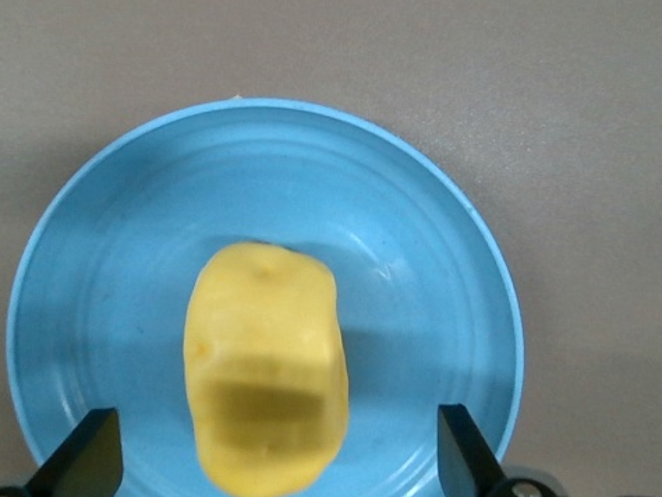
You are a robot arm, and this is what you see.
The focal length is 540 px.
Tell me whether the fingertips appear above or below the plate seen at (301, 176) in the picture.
below
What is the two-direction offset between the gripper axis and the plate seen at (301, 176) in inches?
0.2 inches to the right / 2.8 inches up
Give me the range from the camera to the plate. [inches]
8.2 inches
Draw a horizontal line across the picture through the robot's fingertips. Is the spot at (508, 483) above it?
no
